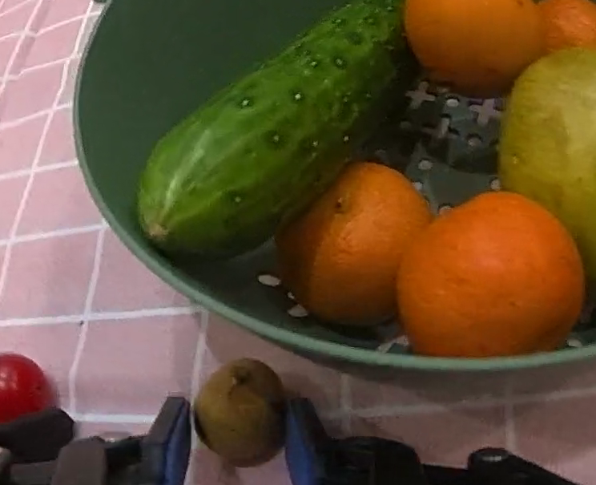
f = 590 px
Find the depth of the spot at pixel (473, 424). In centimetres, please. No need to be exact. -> Approximately 16 cm.
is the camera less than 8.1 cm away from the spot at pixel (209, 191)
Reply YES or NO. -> NO
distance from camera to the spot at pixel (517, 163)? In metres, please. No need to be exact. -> Close to 0.14 m.
